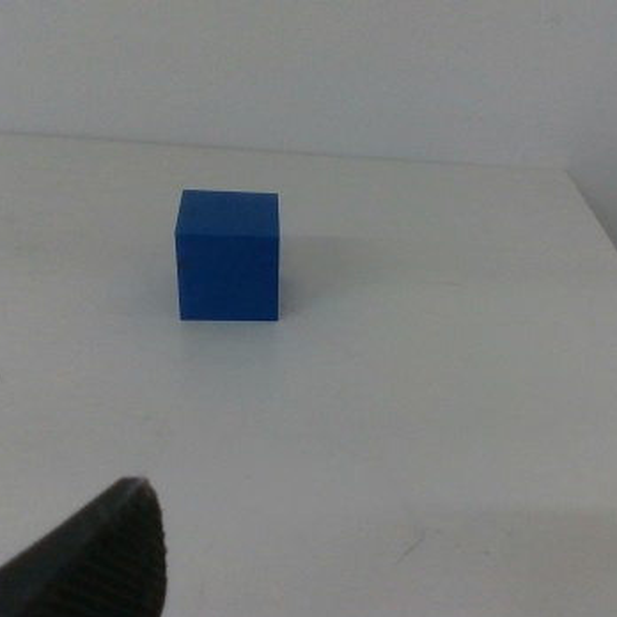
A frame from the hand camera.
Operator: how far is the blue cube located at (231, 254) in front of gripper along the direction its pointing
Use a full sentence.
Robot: Along the tool axis, the blue cube located at (231, 254) sits beyond the tool tip by 29.4 centimeters.
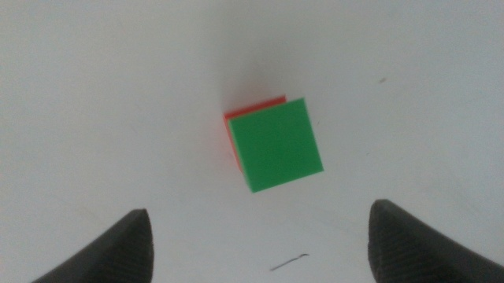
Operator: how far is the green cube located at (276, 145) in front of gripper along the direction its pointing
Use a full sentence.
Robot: Along the tool axis, the green cube located at (276, 145) sits beyond the tool tip by 10.9 centimeters.
